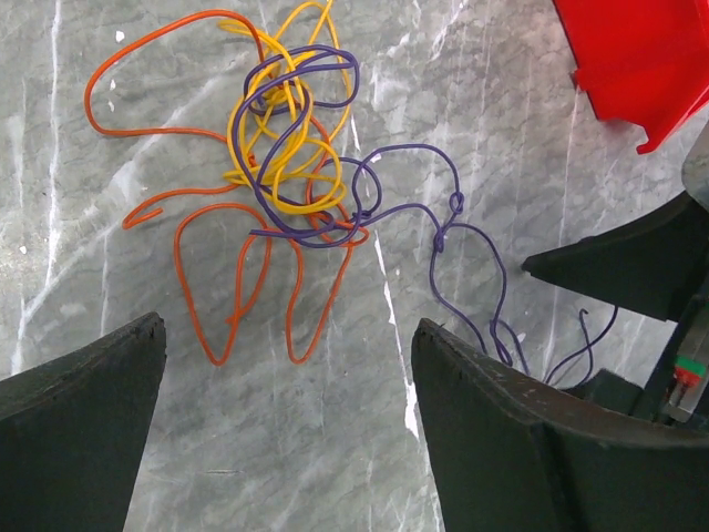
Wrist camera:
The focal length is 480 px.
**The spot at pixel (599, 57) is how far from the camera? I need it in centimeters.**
30

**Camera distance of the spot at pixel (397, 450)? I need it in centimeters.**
26

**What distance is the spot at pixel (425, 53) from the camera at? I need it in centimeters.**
26

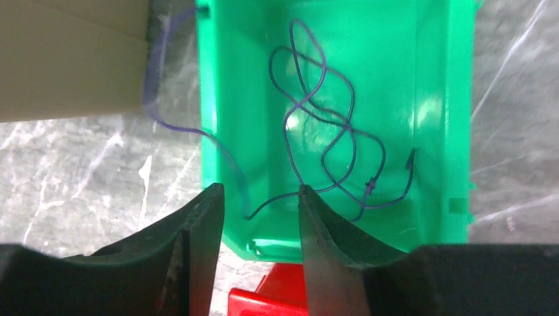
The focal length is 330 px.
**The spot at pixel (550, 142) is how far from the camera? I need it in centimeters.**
19

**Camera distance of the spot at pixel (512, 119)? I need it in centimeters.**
20

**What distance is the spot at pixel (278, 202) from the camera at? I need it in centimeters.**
23

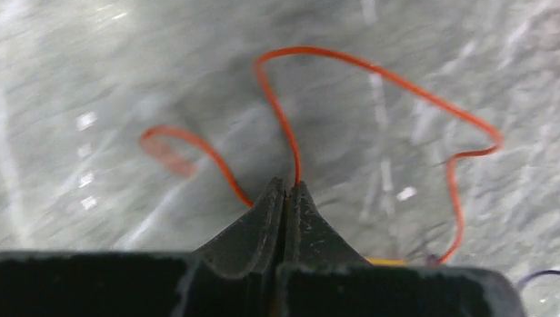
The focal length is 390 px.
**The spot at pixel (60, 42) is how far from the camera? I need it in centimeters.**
12

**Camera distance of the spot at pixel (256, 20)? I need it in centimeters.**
13

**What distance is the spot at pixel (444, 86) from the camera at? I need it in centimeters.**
15

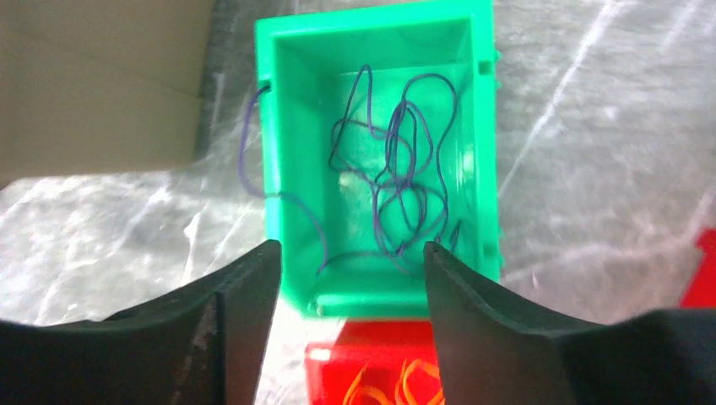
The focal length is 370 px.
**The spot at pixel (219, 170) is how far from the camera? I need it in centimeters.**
28

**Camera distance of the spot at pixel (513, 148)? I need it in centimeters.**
25

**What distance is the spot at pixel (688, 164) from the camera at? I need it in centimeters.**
23

